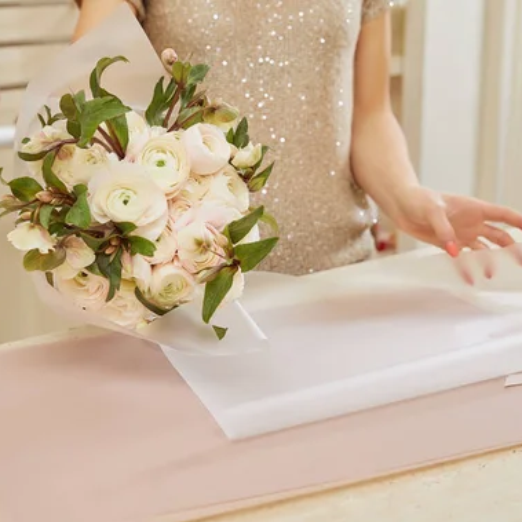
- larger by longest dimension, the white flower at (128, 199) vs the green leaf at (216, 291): The white flower.
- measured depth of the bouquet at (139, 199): 5 ft.
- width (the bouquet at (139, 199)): 1 ft.
